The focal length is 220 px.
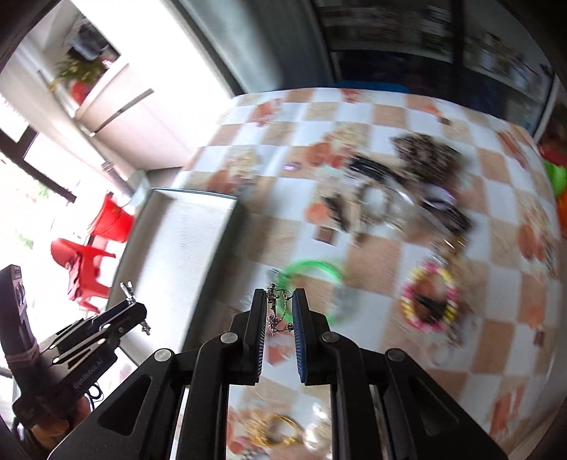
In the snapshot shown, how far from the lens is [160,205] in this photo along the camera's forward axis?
388 millimetres

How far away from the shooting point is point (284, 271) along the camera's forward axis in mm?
262

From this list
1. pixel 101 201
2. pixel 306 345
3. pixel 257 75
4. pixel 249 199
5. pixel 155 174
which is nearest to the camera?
pixel 306 345

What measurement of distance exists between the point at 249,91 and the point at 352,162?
1.205 ft

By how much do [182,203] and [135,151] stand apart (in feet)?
4.27

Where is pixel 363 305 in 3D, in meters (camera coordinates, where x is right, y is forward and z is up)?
(0.093, 0.217, -0.070)

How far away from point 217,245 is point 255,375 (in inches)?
8.70

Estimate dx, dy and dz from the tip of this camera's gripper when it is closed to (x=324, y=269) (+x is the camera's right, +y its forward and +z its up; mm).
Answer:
(52, 115, 4)

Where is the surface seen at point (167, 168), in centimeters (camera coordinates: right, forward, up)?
(-83.7, 144.0, 55.3)

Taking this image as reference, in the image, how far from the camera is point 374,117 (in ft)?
1.00

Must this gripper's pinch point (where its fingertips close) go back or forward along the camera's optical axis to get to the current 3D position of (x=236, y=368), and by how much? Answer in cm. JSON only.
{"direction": "back", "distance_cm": 6.4}

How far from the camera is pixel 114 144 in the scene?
1134mm

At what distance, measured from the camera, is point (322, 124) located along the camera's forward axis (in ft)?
1.10

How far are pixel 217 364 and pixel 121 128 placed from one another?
1470mm

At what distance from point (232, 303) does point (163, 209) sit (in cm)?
24.3

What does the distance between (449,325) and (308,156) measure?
0.30m

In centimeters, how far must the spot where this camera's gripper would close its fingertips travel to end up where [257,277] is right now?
14.6

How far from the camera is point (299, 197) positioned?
29.5 centimetres

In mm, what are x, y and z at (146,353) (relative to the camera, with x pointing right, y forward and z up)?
(-219, 282, -188)

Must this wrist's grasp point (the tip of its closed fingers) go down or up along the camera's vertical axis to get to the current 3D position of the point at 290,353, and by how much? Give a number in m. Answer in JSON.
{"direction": "down", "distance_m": 0.091}

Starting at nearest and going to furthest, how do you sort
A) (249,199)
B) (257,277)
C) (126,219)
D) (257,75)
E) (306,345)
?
(306,345) → (257,277) → (249,199) → (257,75) → (126,219)

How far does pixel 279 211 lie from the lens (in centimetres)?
29.8

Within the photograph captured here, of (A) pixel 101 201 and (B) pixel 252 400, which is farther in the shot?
(A) pixel 101 201

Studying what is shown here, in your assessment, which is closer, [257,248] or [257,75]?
[257,248]

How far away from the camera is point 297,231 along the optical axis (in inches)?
10.90

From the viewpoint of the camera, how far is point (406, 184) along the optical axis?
0.24m

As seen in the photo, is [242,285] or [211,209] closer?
[242,285]
